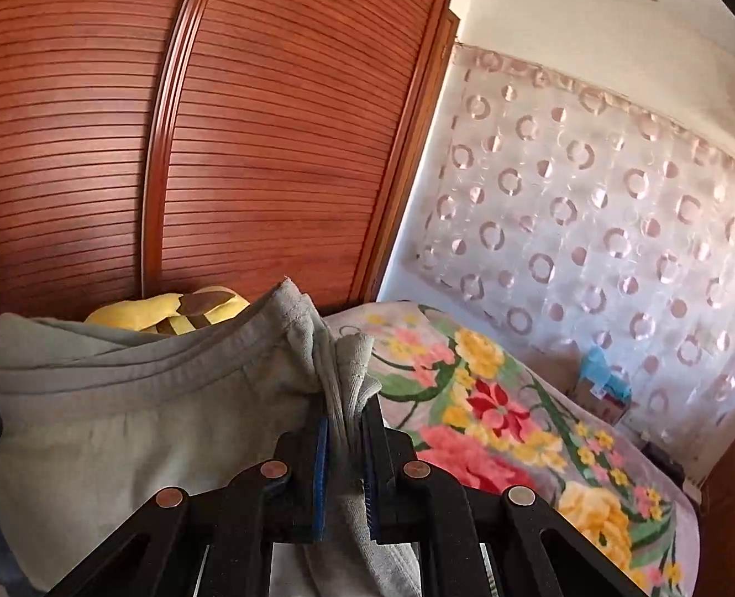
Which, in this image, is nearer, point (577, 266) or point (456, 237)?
point (577, 266)

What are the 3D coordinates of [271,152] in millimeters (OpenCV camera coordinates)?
(-202, -318, 718)

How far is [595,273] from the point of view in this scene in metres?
1.459

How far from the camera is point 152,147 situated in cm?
49.5

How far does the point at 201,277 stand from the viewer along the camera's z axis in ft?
2.395

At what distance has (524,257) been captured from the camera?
1.683 metres

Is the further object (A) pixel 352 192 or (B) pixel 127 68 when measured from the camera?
(A) pixel 352 192

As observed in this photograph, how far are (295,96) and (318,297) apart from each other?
59.0cm

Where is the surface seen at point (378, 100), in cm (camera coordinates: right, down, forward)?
(3.7, -53.3, 86.9)

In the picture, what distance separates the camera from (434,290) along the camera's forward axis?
2.068 metres

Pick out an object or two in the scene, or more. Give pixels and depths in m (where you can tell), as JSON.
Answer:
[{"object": "pants", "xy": [136, 438]}, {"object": "plush toy", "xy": [180, 311], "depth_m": 0.516}]

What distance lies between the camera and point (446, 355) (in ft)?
3.252

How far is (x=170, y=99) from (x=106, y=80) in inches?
4.95

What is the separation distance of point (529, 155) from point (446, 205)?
55.7 centimetres

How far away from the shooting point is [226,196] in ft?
2.250

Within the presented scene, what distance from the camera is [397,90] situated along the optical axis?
898mm

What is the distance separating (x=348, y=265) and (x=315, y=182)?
325 millimetres

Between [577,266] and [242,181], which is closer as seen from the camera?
[242,181]
